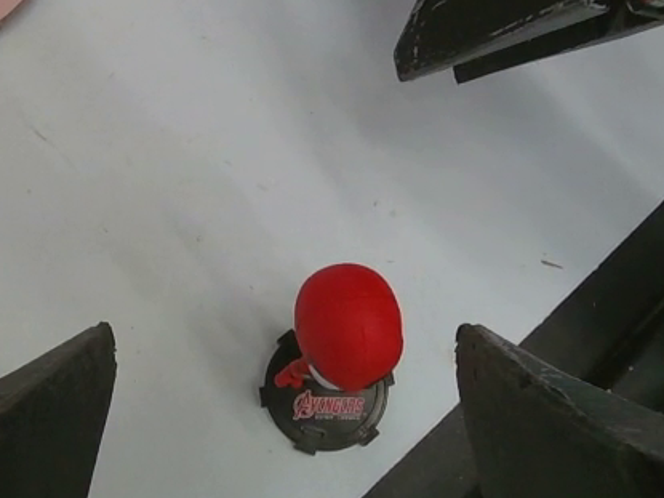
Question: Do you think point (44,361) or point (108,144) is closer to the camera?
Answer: point (44,361)

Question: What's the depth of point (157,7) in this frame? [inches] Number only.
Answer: 12.7

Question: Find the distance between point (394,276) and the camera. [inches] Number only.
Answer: 11.7

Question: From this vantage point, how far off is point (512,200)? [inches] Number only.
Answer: 12.7

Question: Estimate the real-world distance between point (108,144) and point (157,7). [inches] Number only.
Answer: 3.3

